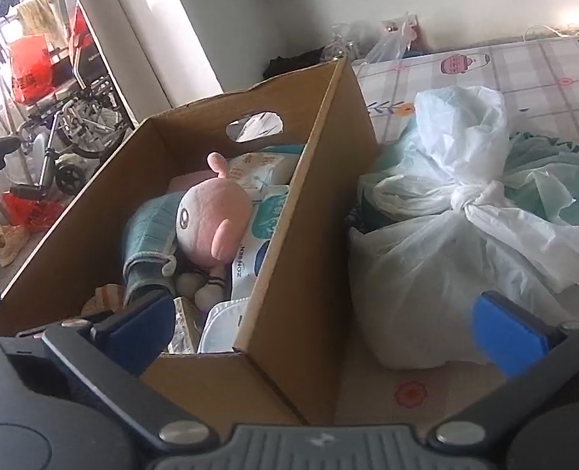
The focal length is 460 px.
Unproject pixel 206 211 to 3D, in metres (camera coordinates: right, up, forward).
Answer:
(-0.082, 0.022, 0.466)

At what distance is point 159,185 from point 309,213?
364 mm

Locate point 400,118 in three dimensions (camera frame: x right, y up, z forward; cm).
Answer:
(15.4, 16.2, 63.4)

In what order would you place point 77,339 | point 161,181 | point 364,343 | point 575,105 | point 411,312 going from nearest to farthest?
point 77,339 → point 411,312 → point 364,343 → point 575,105 → point 161,181

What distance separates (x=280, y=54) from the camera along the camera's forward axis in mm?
2327

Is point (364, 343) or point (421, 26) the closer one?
point (364, 343)

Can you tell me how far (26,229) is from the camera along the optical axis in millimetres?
2210

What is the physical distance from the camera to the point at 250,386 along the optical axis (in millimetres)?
261

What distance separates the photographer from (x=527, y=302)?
271 mm

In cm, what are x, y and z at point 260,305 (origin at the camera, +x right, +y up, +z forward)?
(-1.6, -4.0, 26.5)

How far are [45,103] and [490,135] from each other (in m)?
2.369

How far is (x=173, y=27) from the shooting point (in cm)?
181.5

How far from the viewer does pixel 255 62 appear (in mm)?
2147

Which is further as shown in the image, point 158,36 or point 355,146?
point 158,36

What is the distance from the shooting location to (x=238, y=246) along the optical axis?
1.478 feet

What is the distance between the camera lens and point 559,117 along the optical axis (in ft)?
1.558

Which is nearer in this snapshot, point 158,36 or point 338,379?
point 338,379

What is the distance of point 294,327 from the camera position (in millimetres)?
295

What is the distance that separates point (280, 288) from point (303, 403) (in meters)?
0.077

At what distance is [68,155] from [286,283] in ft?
7.514

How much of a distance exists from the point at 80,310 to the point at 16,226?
7.074 feet

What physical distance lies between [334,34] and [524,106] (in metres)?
1.896

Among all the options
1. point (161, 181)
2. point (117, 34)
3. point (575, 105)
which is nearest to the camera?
point (575, 105)
